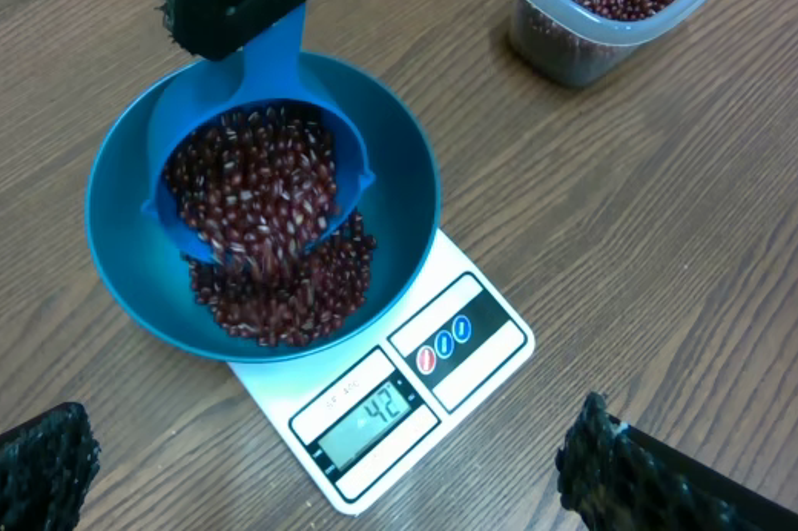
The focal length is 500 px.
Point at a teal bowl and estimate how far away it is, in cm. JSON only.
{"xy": [143, 269], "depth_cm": 25.8}
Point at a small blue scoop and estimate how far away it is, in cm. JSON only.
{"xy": [221, 86], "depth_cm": 15.7}
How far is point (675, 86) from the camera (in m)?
0.389
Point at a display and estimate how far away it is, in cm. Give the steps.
Pixel: (355, 433)
Edge pixels: (329, 455), (400, 394)
Apparent size = √((400 − 329)² + (455 − 394)²) = 94 px
True size ≈ 5.1 cm
Distance from the camera = focal length × true size / apparent size = 500 × 5.1 / 94 = 27.1 cm
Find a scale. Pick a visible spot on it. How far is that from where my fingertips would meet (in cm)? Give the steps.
Where the fingertips would meet: at (332, 432), depth ≈ 9.5 cm
Scale: at (364, 401), depth ≈ 27.8 cm
Ahead = object depth − fingertip depth = 27.8 − 9.5 = 18.3 cm
Right of the fingertips ≈ 1.6 cm
Down from the fingertips ≈ 4.7 cm
Total distance = √(ahead² + right² + down²) = √(18.3² + 1.6² + 4.7²) = 19.0 cm
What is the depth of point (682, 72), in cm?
39.4
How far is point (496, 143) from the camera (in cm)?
36.7
